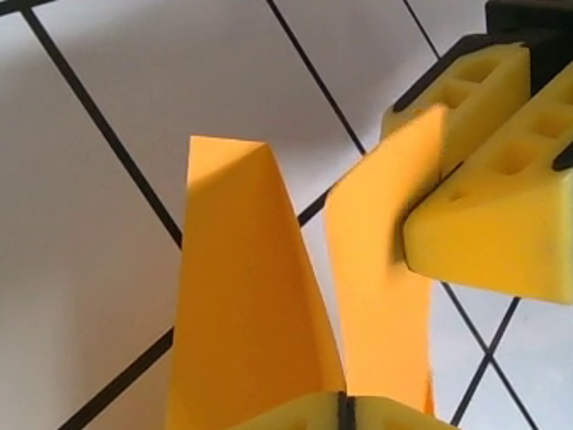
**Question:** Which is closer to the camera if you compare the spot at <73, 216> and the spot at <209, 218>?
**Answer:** spot at <209, 218>

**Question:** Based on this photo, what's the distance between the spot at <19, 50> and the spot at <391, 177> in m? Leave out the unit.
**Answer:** 0.110

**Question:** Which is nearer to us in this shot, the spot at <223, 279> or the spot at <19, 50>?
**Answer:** spot at <223, 279>

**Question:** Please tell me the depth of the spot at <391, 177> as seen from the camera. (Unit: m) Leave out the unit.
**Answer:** 0.143

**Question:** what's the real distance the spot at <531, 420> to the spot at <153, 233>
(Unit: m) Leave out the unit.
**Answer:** 0.196

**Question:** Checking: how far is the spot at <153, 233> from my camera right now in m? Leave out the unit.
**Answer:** 0.196

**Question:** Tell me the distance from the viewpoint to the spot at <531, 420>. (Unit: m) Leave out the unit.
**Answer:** 0.294

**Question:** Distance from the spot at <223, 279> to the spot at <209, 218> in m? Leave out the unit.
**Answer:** 0.013

